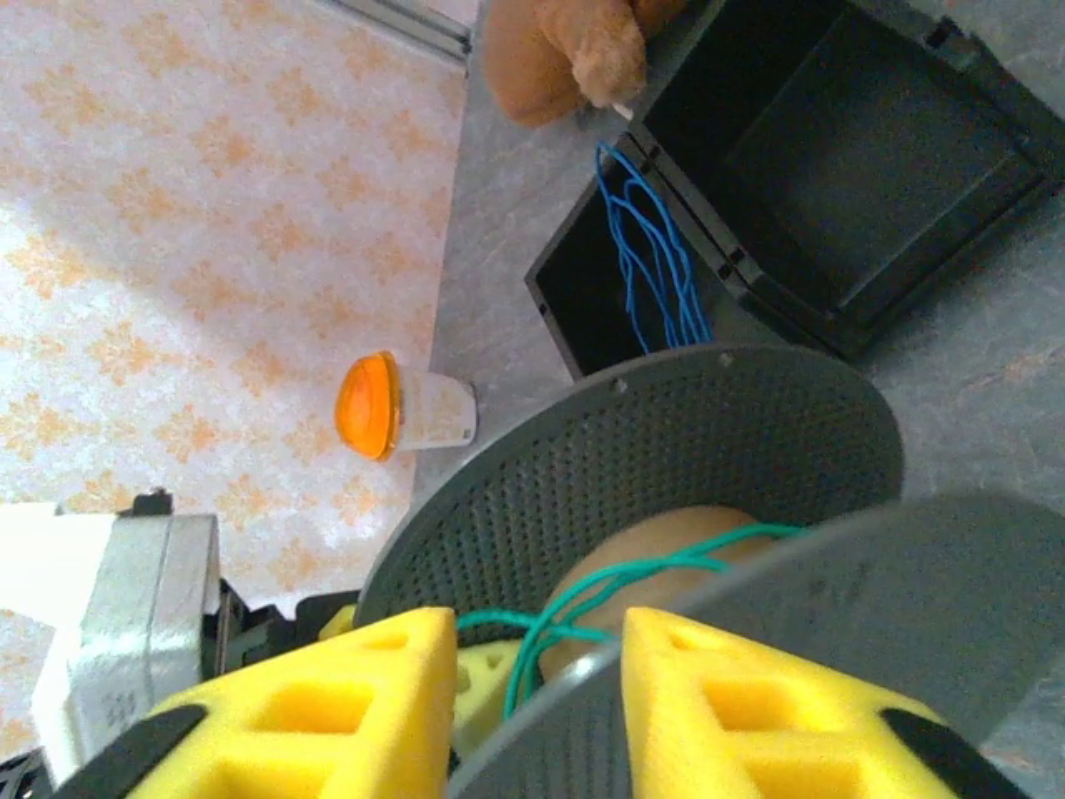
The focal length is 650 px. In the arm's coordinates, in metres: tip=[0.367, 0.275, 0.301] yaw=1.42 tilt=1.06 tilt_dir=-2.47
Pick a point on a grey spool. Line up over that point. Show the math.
Grey spool: pixel (934, 598)
Where the gripper would land: (730, 612)
Offset right in the picture ≈ 0.015 m
Offset up in the picture ≈ 0.000 m
Picture right, in the arm's axes = (cos(yaw), sin(yaw)) = (cos(1.42), sin(1.42)) = (0.150, 0.989)
Picture up, in the arm's axes = (-sin(yaw), cos(yaw)) = (-0.989, 0.150)
Move = offset right · picture right + offset up · picture up = 0.015 · (0.150, 0.989) + 0.000 · (-0.989, 0.150) = (0.002, 0.015) m
New position = tip + move = (0.367, 0.275) + (0.002, 0.015) = (0.369, 0.290) m
Length of the move = √(0.002² + 0.015²) = 0.015 m
Lined up before the move (within 0.02 m)? 0.015 < 0.02, so yes
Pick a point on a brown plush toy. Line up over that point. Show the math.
Brown plush toy: pixel (556, 54)
Where the gripper would land: (730, 612)
Offset right in the picture ≈ -0.224 m
Offset up in the picture ≈ 0.325 m
Picture right, in the arm's axes = (cos(yaw), sin(yaw)) = (cos(1.42), sin(1.42)) = (0.150, 0.989)
Picture up, in the arm's axes = (-sin(yaw), cos(yaw)) = (-0.989, 0.150)
Move = offset right · picture right + offset up · picture up = -0.224 · (0.150, 0.989) + 0.325 · (-0.989, 0.150) = (-0.355, -0.173) m
New position = tip + move = (0.367, 0.275) + (-0.355, -0.173) = (0.012, 0.102) m
Length of the move = √((-0.355)² + (-0.173)²) = 0.395 m
Lined up before the move (within 0.02 m)? 0.395 ≥ 0.02, so no
